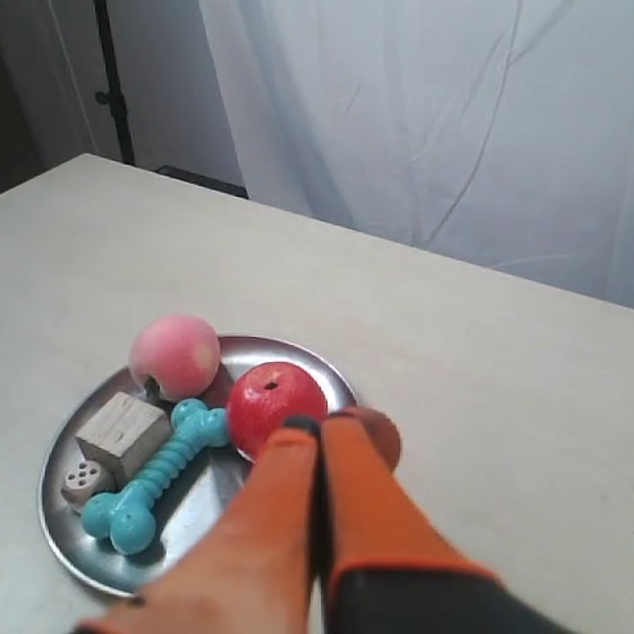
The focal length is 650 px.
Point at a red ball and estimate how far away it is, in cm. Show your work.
Location: (274, 403)
Opposite edges: (229, 427), (313, 377)
Span in pixels = sqrt((313 - 229)^2 + (427 - 377)^2) = 98 px
Real span ≈ 7.4 cm
Distance from the camera = focal length * real span / span in pixels = 650 * 7.4 / 98 = 49.1 cm
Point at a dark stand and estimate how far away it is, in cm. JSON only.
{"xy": [107, 68], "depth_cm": 100.3}
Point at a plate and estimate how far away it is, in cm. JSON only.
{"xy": [337, 381], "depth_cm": 57.0}
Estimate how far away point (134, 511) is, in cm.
46.2
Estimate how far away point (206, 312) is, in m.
0.699
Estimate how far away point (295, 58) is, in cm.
88.6
